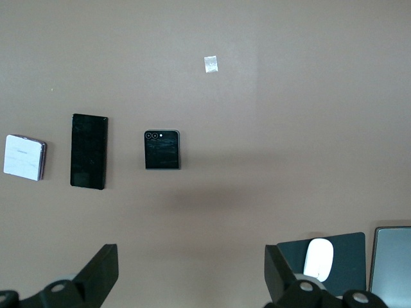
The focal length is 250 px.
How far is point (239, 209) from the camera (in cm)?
55.3
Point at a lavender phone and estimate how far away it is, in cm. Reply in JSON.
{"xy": [24, 157], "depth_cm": 51.9}
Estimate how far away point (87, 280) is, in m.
0.114
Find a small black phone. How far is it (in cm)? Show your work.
Position in the image: (161, 150)
Opposite edges: (161, 130), (161, 169)
Size in the image = 169 - 130 = 39 px
Actual size ≈ 8.3 cm
Distance from the camera = focal length × actual size / size in the image = 250 × 8.3 / 39 = 53.2 cm
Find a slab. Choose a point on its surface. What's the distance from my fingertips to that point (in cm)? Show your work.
Where the fingertips would meet: at (191, 250), depth ≈ 16.4 cm
Slab: at (88, 151), depth ≈ 52.2 cm
Forward = object depth - fingertip depth = 52.2 - 16.4 = 35.8 cm
Right of the fingertips ≈ -23.9 cm
Down from the fingertips ≈ -7.3 cm
Total distance = √(forward² + right² + down²) = √(35.8² + (-23.9)² + (-7.3)²) = 43.7 cm
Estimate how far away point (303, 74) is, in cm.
49.5
